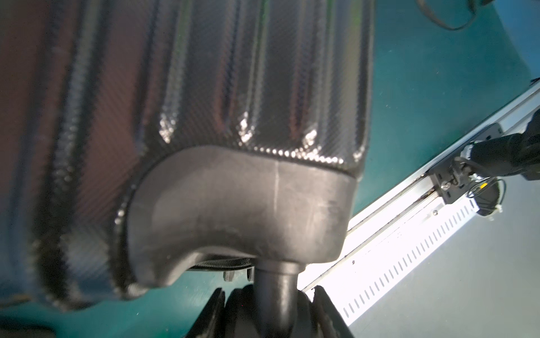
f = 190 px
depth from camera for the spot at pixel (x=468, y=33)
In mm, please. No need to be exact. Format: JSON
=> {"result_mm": 387}
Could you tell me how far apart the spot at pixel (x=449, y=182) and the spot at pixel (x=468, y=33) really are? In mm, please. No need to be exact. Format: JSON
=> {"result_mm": 301}
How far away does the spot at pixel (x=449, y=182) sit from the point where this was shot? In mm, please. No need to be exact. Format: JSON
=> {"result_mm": 339}
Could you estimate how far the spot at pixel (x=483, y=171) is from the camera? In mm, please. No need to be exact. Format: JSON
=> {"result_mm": 317}
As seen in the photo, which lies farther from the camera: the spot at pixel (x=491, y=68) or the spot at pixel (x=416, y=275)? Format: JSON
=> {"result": "spot at pixel (x=491, y=68)"}
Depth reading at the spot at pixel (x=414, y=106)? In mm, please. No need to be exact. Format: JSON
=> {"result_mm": 347}
